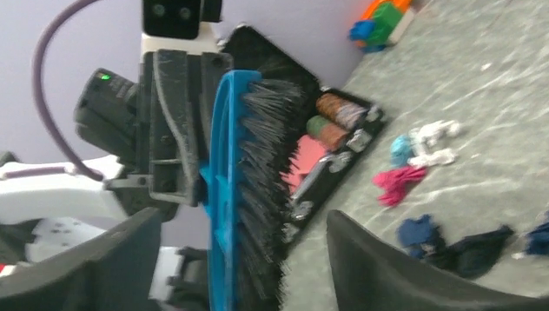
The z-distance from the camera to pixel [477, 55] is 50.9 centimeters.
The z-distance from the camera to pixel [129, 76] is 70.8 centimeters.
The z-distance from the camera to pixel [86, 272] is 8.2 centimeters.
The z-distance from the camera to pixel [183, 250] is 54.3 centimeters.
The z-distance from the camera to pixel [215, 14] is 27.3 centimeters.
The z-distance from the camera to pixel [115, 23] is 68.0 centimeters.
